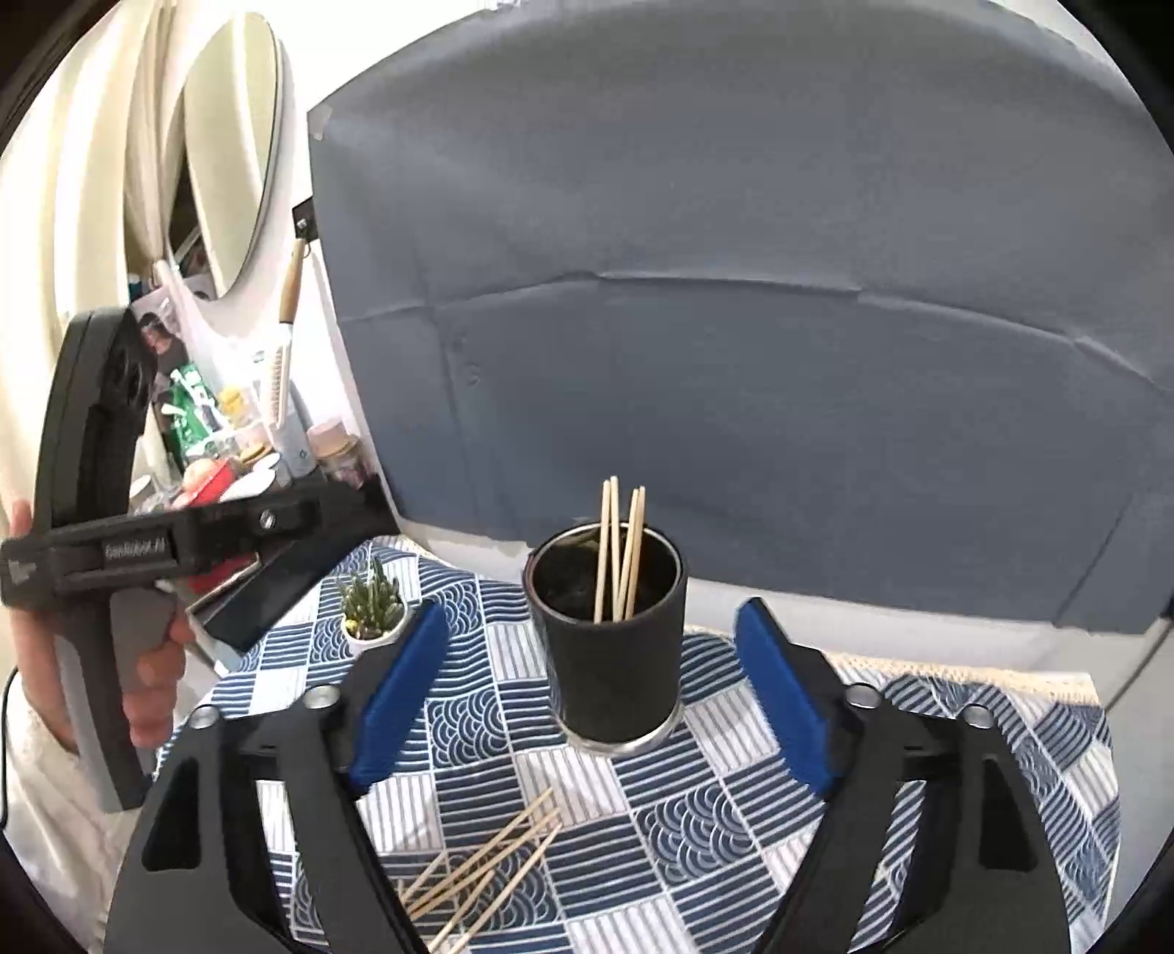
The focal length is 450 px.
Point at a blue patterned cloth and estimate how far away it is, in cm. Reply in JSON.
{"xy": [679, 849], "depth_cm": 24.6}
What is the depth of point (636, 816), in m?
0.274
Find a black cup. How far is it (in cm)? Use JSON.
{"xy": [613, 674], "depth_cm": 26.9}
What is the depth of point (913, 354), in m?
0.265
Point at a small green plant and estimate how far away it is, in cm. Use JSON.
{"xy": [373, 607], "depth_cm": 36.2}
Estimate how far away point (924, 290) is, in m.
0.237
